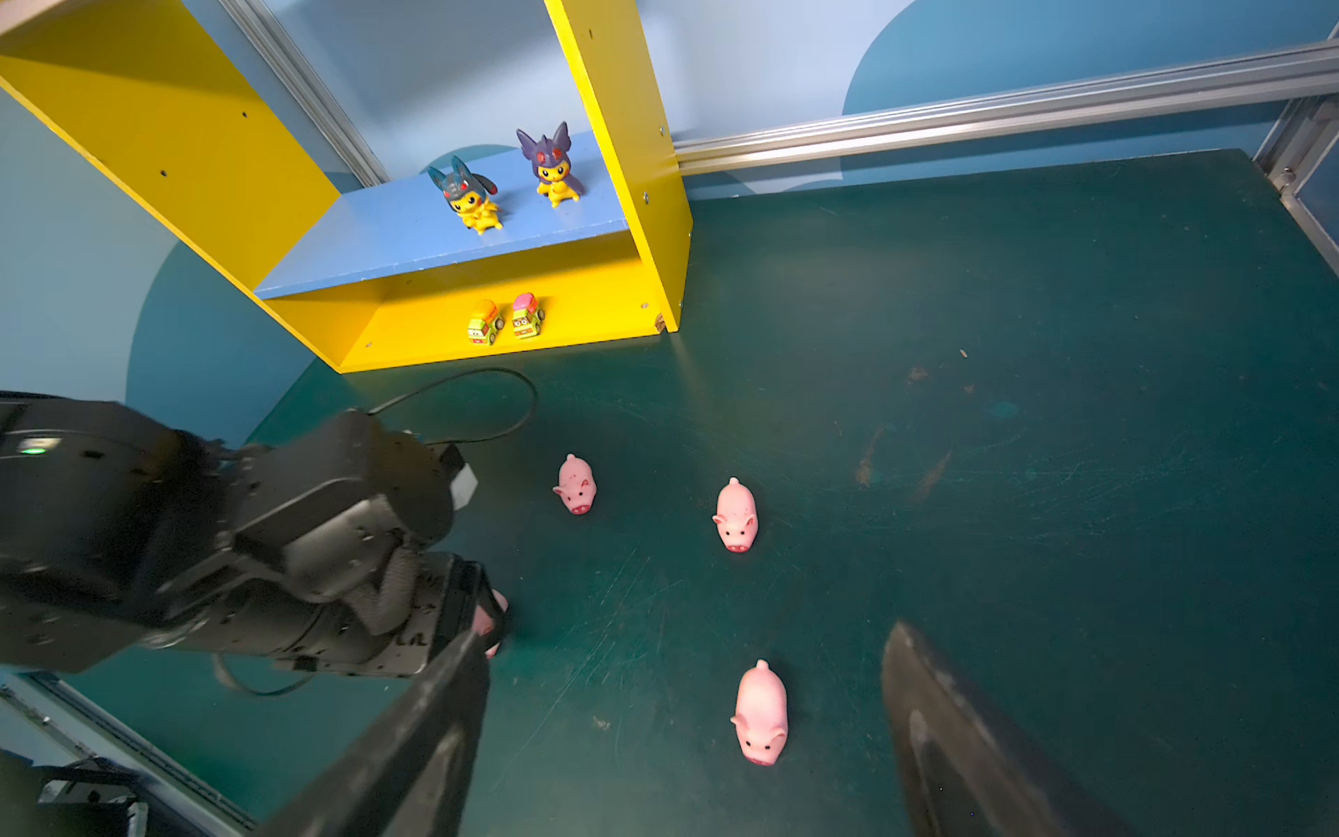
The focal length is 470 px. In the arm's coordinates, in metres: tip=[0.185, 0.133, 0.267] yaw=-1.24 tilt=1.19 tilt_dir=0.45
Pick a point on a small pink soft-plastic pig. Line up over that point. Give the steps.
Small pink soft-plastic pig: pixel (760, 722)
Where the gripper would land: (789, 772)
Error right in the picture ≈ -0.013 m
Error up in the picture ≈ 0.021 m
Picture right, in the arm's axes = (cos(yaw), sin(yaw)) = (cos(-1.24), sin(-1.24)) = (0.325, -0.946)
Picture up, in the arm's axes = (-sin(yaw), cos(yaw)) = (0.946, 0.325)
Move = error right × picture right + error up × picture up = -0.013 × (0.325, -0.946) + 0.021 × (0.946, 0.325) = (0.016, 0.019) m
Target = tip + move = (0.185, 0.133) + (0.016, 0.019) = (0.201, 0.152) m
Distance to move = √(0.016² + 0.019²) = 0.025 m
Lined up before moving (within 0.02 m)? 0.025 ≥ 0.02, so no
